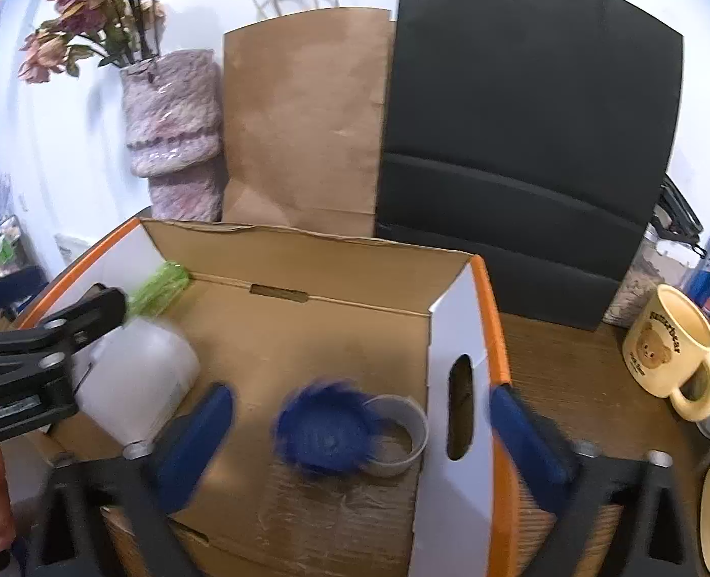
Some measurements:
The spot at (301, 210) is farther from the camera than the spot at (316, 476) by 16.3 cm.
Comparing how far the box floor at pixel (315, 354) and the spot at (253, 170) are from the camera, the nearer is the box floor at pixel (315, 354).
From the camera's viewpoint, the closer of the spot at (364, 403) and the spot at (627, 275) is the spot at (364, 403).
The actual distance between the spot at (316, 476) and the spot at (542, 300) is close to 24.4 cm.
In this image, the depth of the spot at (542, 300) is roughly 25.6 cm.
